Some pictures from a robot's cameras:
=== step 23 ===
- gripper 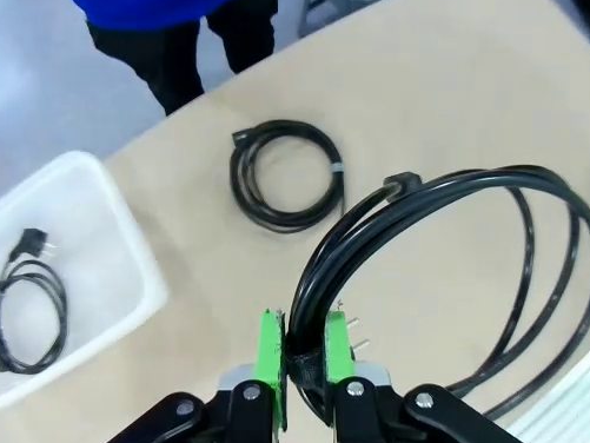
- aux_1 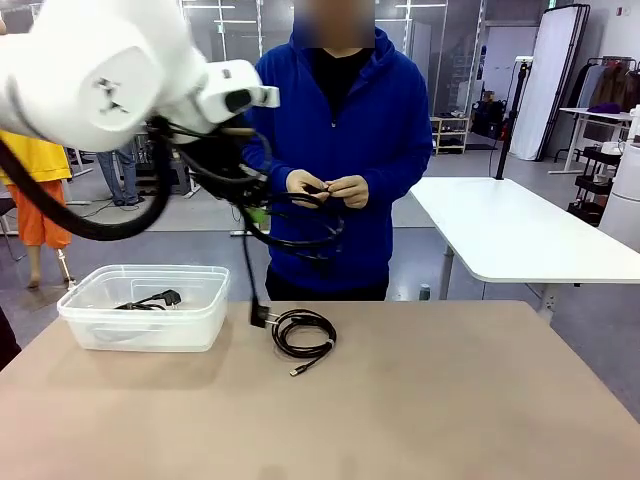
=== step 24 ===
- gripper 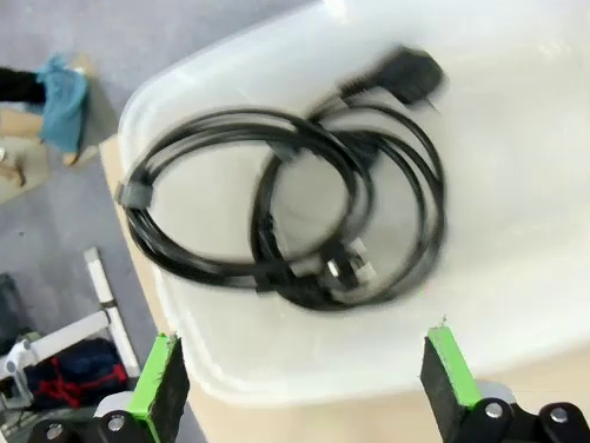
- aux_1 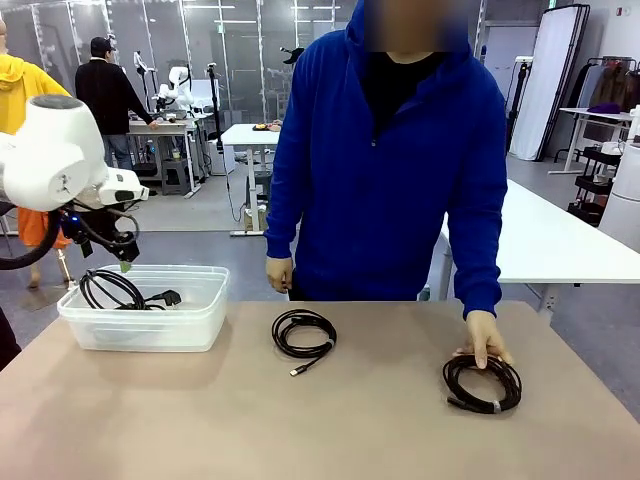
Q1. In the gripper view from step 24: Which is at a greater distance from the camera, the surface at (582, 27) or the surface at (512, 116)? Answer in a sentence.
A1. That's the surface at (512, 116).

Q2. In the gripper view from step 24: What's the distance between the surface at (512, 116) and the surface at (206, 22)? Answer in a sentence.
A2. They're about 47.7 inches apart.

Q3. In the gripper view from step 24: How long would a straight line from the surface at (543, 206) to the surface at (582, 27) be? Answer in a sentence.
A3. The distance is about 5.3 inches.

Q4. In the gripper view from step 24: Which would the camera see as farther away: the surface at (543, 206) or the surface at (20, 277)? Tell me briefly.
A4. The surface at (20, 277).

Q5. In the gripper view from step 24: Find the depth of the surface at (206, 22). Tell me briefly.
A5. Roughly 49.5 inches.

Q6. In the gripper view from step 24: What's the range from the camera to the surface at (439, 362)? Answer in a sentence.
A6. The depth is 4.7 inches.

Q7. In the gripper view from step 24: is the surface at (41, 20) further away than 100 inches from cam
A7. no

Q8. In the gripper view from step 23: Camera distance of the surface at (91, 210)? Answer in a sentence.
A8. The surface at (91, 210) sits about 20.6 inches away.

